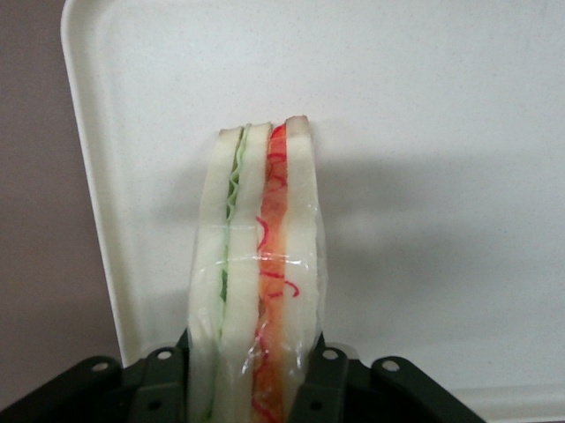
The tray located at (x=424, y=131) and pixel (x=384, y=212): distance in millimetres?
~48 mm
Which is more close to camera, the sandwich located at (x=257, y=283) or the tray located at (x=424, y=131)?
the sandwich
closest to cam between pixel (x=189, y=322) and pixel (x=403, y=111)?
pixel (x=189, y=322)
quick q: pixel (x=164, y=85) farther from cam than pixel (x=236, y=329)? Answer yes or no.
yes
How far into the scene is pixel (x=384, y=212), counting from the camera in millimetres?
~194 mm
